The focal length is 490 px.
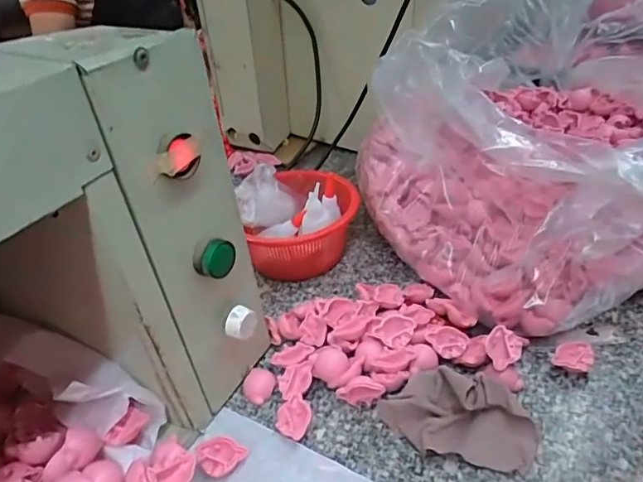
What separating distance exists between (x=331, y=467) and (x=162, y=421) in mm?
132

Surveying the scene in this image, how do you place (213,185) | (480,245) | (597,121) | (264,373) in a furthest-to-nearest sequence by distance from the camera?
(597,121) → (480,245) → (264,373) → (213,185)

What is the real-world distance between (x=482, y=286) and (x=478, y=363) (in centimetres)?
7.3

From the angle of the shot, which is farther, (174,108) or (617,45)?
(617,45)

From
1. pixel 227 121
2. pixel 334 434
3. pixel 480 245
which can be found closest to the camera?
pixel 334 434

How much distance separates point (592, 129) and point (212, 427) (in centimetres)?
54.4

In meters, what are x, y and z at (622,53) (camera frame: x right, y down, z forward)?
(0.405, -0.253, 0.645)

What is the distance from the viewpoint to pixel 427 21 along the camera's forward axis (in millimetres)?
609

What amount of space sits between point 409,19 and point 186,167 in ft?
1.35

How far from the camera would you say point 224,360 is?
0.43m

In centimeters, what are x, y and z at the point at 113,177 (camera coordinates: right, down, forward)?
(-11.3, -3.5, 27.4)

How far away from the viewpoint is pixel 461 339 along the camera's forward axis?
0.43 metres

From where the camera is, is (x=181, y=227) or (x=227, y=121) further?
(x=227, y=121)

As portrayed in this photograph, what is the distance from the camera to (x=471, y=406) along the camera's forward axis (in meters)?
0.36

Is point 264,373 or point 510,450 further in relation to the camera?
point 264,373

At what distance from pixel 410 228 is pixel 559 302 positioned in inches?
6.06

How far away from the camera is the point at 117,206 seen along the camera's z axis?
28.2 cm

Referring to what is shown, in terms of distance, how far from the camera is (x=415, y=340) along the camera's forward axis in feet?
1.42

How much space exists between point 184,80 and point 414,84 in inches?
10.65

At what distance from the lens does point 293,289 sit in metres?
0.54

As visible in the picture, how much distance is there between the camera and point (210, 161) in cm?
33.1

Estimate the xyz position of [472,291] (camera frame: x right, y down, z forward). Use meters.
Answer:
(0.141, 0.048, 0.453)

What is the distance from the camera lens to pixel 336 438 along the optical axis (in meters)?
0.38
